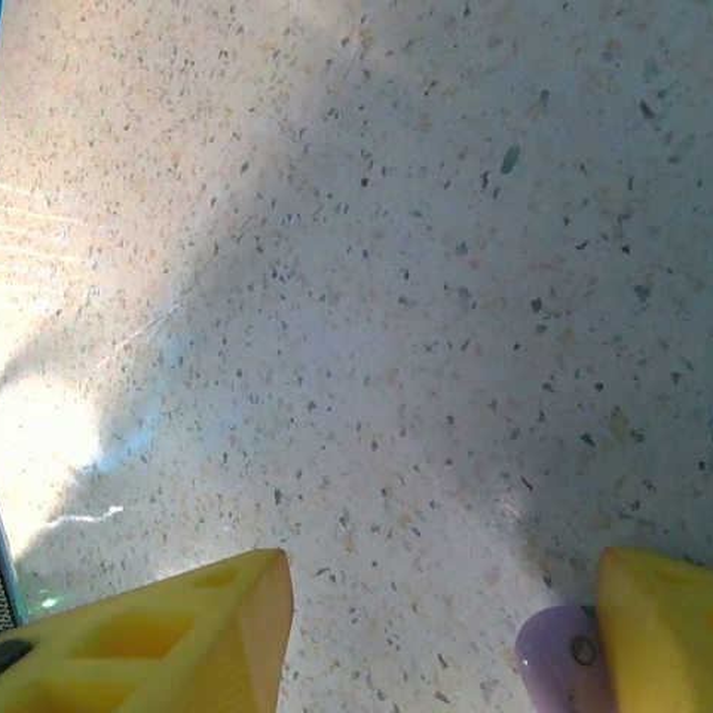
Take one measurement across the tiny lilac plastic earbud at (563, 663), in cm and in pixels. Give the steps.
Actual span ≈ 1.3 cm
Edge pixels: (520, 673), (602, 655)
Span in pixels = √((602 - 520)² + (673 - 655)²) = 84 px
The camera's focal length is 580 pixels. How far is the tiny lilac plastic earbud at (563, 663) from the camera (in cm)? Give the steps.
Distance = focal length · actual span / span in pixels = 580 · 1.3 / 84 = 9.0 cm
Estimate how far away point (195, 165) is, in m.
0.193
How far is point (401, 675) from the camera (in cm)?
12.8
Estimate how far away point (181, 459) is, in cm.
19.3
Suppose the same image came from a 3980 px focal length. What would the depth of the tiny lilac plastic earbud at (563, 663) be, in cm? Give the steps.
Distance = focal length · actual span / span in pixels = 3980 · 1.3 / 84 = 61.6 cm
